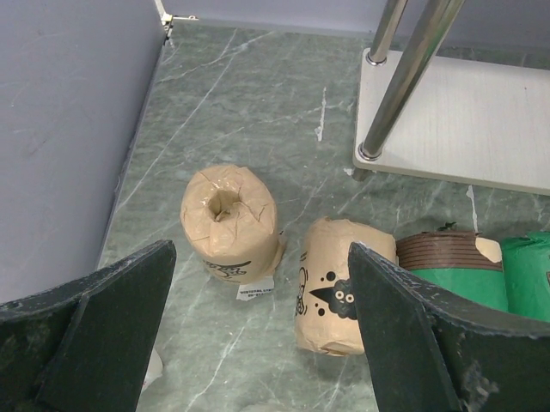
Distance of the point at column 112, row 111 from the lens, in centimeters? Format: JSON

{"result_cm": 47.2}

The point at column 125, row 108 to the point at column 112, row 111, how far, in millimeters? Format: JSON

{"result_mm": 33}

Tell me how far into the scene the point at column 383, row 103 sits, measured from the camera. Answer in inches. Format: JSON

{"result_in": 13.6}

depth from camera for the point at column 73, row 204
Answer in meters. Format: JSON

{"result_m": 0.411}

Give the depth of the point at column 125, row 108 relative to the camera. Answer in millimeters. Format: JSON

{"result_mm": 503}

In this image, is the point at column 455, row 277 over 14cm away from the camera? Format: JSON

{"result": true}

